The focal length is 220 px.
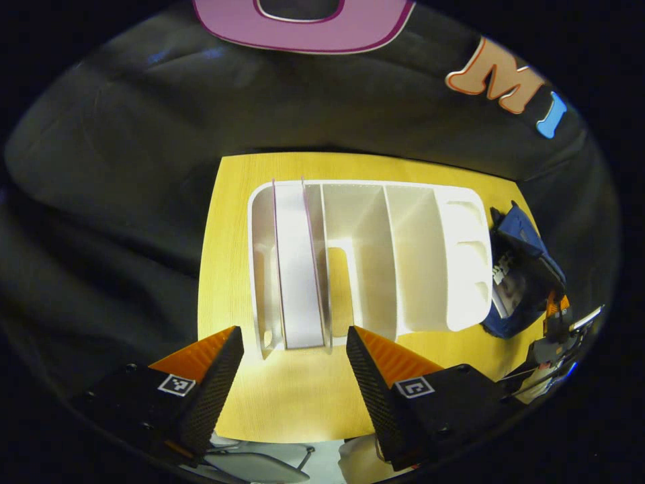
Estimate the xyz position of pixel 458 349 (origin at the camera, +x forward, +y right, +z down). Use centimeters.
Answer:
(37.1, 33.0, 28.0)

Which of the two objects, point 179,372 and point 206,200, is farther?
point 206,200

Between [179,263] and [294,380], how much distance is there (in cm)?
52.6

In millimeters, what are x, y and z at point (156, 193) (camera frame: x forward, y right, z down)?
(372, -374, -129)

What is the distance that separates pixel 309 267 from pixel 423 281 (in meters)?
0.241

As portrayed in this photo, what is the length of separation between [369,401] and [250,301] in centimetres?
31.9

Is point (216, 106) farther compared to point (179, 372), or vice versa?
point (216, 106)

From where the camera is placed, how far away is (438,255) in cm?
28.2

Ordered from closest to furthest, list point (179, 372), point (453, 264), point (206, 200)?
point (179, 372) < point (453, 264) < point (206, 200)

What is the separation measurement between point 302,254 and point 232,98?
324 millimetres

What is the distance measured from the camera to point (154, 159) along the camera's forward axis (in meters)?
0.304

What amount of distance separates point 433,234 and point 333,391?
1.186ft

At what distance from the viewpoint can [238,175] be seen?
447 mm

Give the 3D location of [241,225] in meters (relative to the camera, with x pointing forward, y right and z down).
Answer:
(0.406, -0.161, -0.038)

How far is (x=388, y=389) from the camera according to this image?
70mm

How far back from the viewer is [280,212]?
0.619 feet

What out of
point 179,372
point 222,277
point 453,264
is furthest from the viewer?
point 222,277

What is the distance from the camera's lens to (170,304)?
534 mm

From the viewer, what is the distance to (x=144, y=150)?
26.8 centimetres

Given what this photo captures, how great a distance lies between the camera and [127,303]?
0.384 metres

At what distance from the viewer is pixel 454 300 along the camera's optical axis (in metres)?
0.254

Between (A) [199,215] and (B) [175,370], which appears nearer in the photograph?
(B) [175,370]

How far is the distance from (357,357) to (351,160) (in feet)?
1.641
